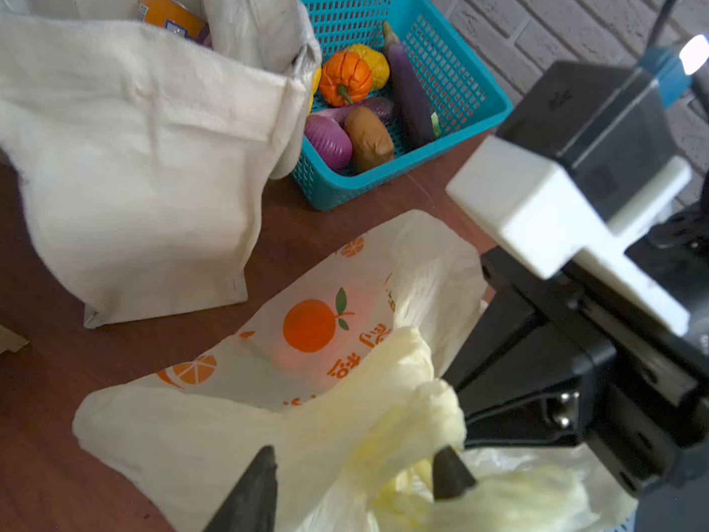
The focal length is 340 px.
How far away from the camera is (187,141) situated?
171 mm

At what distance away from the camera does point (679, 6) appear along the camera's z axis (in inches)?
17.94

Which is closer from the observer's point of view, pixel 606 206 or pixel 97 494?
pixel 606 206

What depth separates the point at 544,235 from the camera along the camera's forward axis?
0.288ft

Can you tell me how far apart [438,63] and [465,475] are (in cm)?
58.8

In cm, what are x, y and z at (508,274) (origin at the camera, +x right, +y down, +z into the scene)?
(6.9, 0.4, 15.1)

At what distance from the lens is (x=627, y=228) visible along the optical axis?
3.63 inches

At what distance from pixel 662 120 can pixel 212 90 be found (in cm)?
15.6

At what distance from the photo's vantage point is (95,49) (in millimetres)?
126

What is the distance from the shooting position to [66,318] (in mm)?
293

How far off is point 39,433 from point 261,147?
0.273m

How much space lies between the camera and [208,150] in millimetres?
178

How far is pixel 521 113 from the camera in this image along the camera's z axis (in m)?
0.094

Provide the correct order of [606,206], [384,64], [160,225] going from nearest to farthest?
[606,206] < [160,225] < [384,64]

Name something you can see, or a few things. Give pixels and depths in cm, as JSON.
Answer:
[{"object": "cream canvas tote", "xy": [134, 163], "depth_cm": 17.6}, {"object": "orange soda can", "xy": [165, 15], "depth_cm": 31.8}]

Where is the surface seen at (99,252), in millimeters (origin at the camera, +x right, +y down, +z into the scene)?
(-160, -8, 213)

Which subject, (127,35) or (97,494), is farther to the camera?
(97,494)
